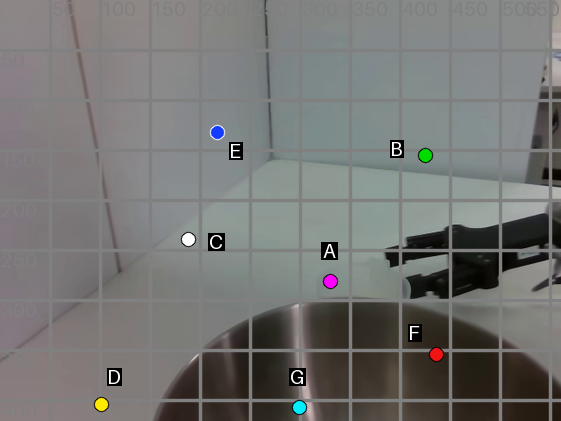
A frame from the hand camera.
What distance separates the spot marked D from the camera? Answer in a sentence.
The photo places the spot marked D at a depth of 42 cm.
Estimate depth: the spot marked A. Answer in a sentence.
The distance between the lens and the spot marked A is 55 cm.
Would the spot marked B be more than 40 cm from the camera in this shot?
yes
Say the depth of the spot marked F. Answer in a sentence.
The spot marked F appears at a camera distance of 36 cm.
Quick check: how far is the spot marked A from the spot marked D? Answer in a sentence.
Taking depth into account, the spot marked A and the spot marked D are 25 cm apart.
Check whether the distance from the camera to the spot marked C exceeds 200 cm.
no
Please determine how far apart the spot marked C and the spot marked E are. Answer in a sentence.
The Euclidean distance from the spot marked C to the spot marked E measures 17 cm.
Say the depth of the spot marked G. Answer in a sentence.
The distance from the camera to the spot marked G is 37 cm.
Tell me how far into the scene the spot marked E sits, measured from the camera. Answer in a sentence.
Relative to the camera, the spot marked E sits at a depth of 74 cm.
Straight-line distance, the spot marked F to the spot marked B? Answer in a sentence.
The estimated distance from the spot marked B to the spot marked F is 50 cm.
